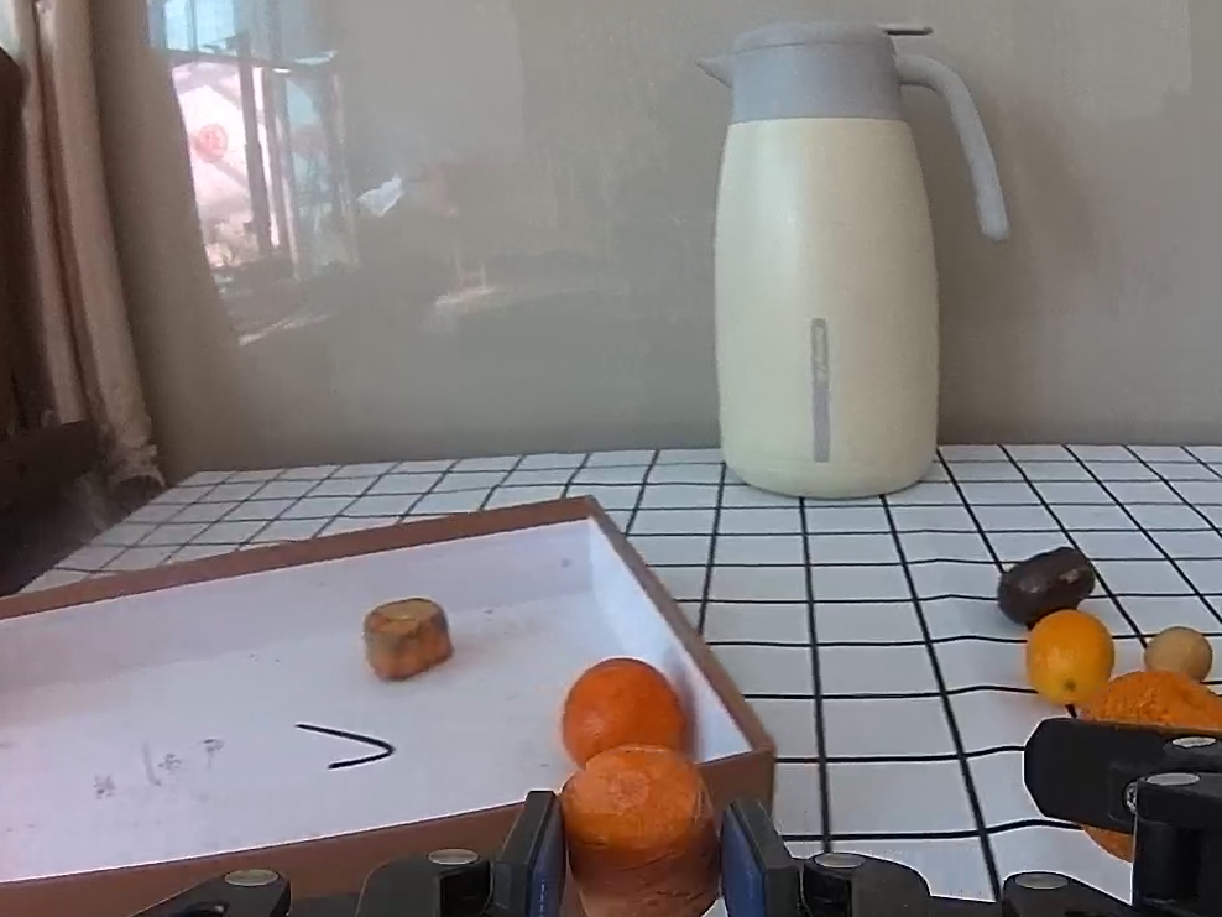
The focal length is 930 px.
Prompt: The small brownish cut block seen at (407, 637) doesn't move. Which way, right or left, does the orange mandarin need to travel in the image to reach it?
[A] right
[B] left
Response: B

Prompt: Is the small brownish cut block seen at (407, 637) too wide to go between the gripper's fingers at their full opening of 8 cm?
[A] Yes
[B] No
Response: B

